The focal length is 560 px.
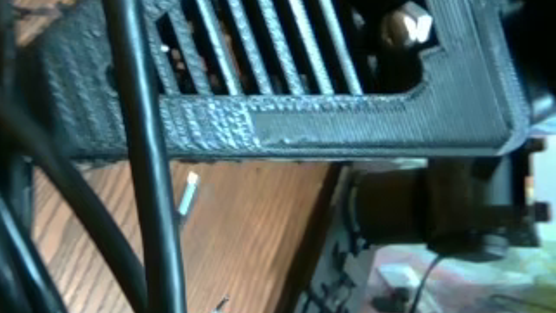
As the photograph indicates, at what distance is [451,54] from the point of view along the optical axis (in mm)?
95

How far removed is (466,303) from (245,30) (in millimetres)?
1686

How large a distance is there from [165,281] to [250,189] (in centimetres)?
36.9

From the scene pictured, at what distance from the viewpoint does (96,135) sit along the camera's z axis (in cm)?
8.7

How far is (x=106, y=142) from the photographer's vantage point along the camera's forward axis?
0.087 metres

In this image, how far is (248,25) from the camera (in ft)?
0.306

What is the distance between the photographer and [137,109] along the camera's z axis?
0.246 feet

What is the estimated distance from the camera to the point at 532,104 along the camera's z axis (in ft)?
0.333

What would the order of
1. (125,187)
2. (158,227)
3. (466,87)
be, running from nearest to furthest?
(158,227) → (466,87) → (125,187)

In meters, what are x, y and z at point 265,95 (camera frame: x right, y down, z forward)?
(-0.002, -0.010, 0.092)

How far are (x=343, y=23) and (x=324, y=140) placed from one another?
21mm

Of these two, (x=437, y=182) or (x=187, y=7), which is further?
(x=437, y=182)

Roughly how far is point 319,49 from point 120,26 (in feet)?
0.124

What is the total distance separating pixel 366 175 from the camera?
500 mm

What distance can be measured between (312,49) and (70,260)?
0.258 m

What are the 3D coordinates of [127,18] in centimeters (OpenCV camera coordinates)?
(-2.0, -1.9, 7.3)

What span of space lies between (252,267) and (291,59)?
0.351 metres

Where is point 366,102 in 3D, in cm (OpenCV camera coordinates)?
(1.4, -0.9, 9.4)

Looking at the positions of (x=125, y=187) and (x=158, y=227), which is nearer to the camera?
(x=158, y=227)

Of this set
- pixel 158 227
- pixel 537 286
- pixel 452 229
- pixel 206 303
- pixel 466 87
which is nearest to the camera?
pixel 158 227

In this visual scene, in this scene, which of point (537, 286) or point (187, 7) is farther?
point (537, 286)

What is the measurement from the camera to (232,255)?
16.41 inches

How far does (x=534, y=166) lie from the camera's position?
0.406 meters
